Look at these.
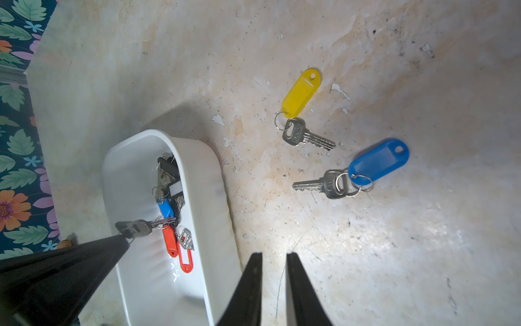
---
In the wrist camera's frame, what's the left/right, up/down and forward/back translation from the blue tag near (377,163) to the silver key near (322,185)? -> 1.5 inches to the left, then 0.8 inches down, then 0.9 inches forward
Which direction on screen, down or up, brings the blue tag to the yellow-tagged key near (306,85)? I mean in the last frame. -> up
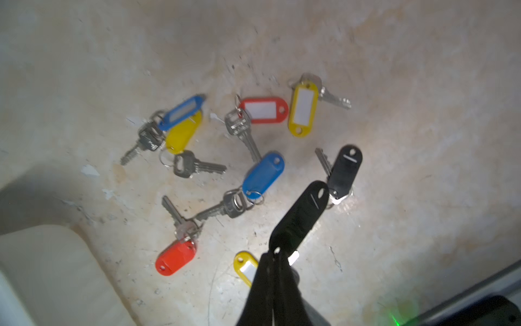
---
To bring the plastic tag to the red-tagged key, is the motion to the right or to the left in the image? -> left
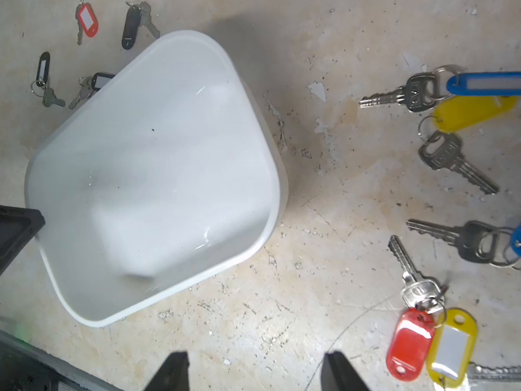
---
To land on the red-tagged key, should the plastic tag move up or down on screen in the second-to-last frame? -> down
